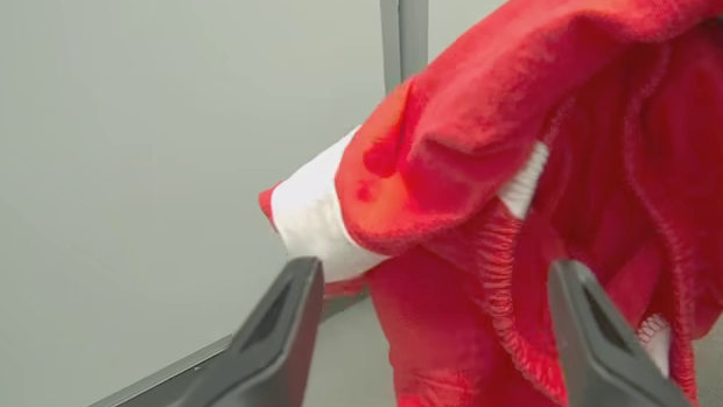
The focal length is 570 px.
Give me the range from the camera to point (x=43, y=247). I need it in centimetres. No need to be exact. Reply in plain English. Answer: It's 60 centimetres away.
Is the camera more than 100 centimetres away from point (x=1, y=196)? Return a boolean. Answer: false
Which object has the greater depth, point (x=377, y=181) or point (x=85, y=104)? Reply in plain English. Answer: Point (x=85, y=104) is deeper.
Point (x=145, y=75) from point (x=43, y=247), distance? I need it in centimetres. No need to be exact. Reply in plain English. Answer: 20 centimetres or so.
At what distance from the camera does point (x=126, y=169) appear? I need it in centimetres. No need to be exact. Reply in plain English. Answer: About 62 centimetres.
